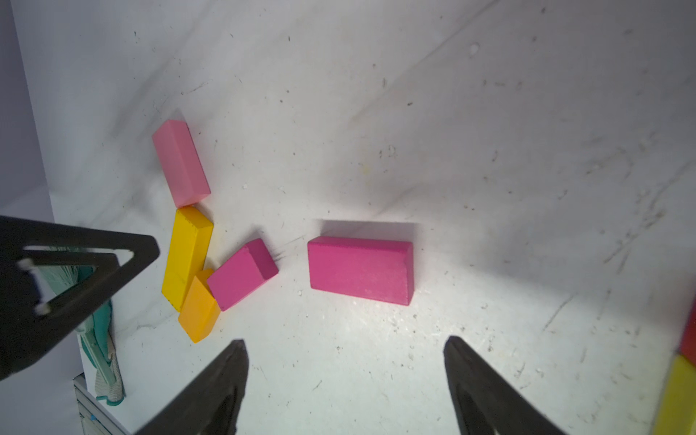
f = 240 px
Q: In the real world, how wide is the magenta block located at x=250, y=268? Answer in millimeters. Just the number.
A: 28
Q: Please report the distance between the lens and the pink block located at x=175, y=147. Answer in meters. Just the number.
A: 0.195
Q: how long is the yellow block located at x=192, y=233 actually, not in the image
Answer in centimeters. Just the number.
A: 9.4
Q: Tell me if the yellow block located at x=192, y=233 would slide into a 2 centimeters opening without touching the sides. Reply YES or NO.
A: NO.
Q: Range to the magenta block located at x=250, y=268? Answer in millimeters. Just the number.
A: 174
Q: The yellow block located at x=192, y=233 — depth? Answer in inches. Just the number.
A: 7.8
